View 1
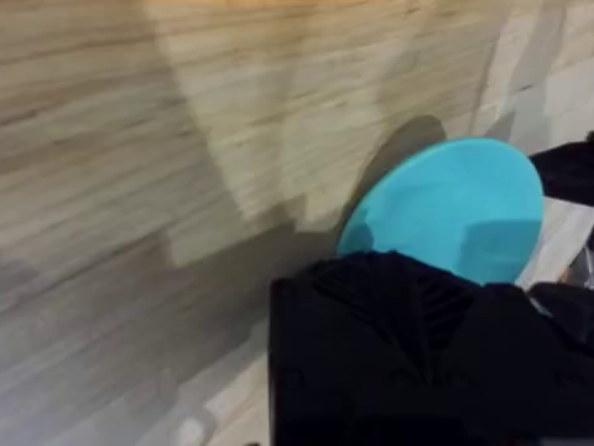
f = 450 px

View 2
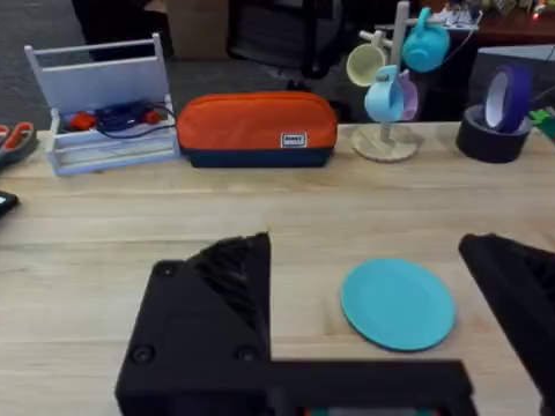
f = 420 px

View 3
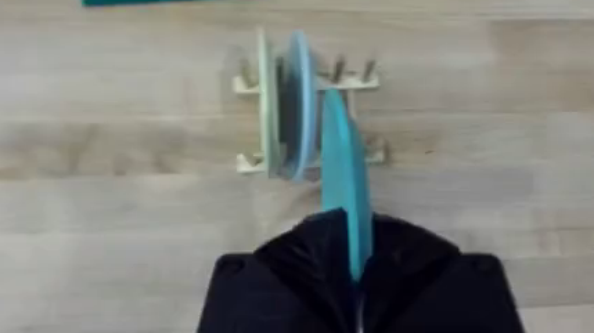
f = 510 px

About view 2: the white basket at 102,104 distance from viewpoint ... 68.0 cm
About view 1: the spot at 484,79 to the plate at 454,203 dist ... 8.6 cm
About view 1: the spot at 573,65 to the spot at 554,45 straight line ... 7.7 cm
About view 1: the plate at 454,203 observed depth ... 21.5 cm
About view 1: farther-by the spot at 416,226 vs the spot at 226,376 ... 4.0 cm
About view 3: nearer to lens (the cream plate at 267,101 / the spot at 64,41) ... the cream plate at 267,101
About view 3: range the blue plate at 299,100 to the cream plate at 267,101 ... 2.6 cm
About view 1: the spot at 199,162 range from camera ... 12.4 cm
